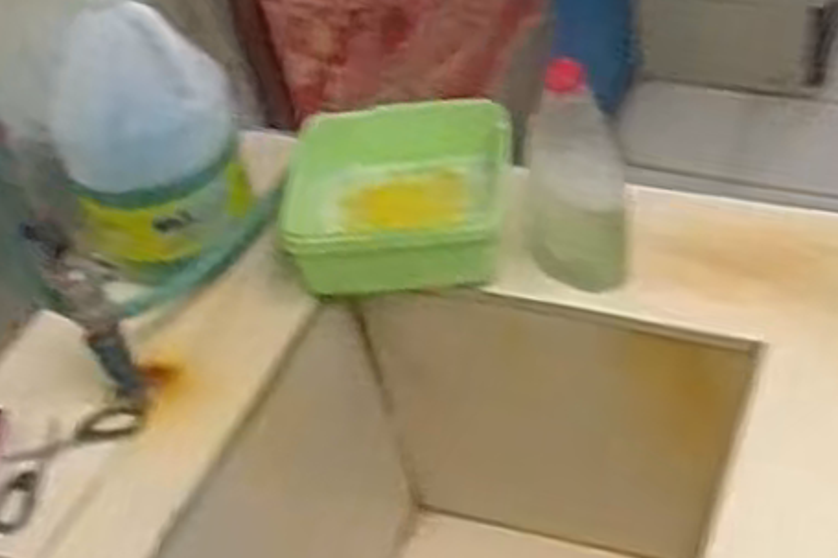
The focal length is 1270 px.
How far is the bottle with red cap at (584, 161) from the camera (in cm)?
108.7
